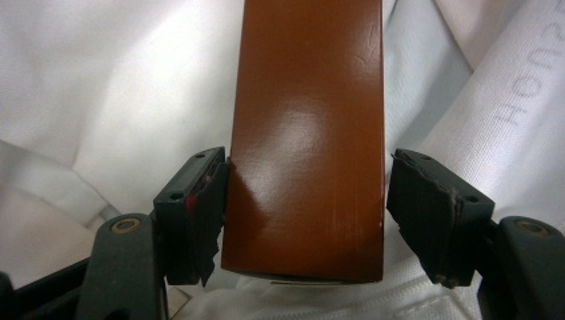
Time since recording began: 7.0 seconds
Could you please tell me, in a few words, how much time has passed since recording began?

7.0 seconds

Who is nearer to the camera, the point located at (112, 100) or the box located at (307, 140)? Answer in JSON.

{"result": "box"}

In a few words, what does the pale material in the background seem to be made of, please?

Woven fabric

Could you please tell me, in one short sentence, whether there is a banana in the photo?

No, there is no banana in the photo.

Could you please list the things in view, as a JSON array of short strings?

["brown box", "white fabric", "black gripper fingers"]

